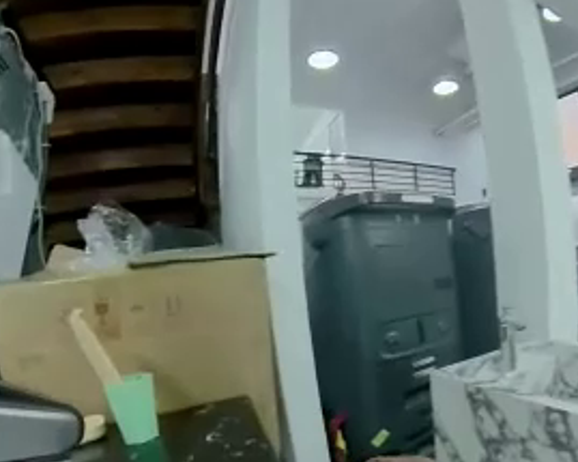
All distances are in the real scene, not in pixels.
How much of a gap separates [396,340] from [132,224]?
82.9cm

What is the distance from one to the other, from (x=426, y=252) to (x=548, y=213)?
46.0 cm

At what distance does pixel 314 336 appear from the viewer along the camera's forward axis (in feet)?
3.848

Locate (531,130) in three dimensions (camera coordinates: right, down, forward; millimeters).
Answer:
(798, -402, 935)

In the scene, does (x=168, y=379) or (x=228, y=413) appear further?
(x=168, y=379)

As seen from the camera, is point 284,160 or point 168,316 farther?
point 284,160

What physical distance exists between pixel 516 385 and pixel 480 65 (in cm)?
125.0

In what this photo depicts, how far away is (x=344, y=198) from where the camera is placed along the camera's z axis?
107.5 centimetres

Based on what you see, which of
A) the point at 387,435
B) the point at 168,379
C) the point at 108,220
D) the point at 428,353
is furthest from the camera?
the point at 428,353

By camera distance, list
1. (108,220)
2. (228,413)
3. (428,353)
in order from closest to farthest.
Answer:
(228,413) → (108,220) → (428,353)

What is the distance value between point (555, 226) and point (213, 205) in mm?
2267

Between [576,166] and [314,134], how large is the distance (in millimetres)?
5160

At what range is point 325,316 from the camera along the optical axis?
1131mm

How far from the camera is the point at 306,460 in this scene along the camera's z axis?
0.774 metres

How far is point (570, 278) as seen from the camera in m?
0.876

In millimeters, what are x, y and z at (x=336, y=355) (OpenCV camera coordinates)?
(149, 427, 1066)

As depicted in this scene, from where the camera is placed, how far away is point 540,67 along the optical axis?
39.55 inches

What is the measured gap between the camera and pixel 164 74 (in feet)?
6.106

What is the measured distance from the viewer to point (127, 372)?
1.793ft

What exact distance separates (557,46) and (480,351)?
6088 mm

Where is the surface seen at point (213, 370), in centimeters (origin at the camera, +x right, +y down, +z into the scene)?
(-15.1, 25.1, 58.7)

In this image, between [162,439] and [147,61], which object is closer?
[162,439]

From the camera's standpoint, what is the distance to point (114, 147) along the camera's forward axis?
2178 mm
